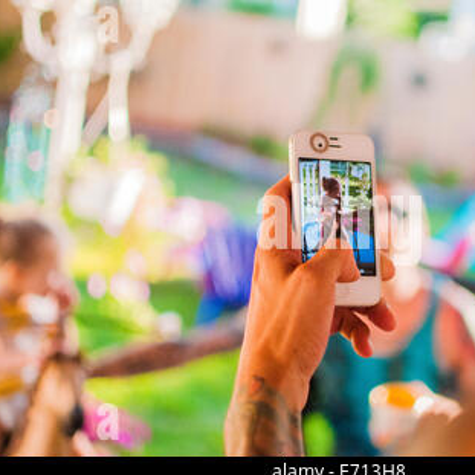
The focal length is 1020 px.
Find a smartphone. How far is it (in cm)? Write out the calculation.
Pixel: (336, 203)
Edge pixels: (319, 132), (361, 306)
Span in the image = √((361 − 319)² + (306 − 132)²) = 179 px
Actual span ≈ 11.6 cm
Depth = focal length × actual span / span in the image = 1020 × 11.6 / 179 = 66.1 cm
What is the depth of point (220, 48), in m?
0.866
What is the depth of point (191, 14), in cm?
85.9
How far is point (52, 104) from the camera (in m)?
0.856
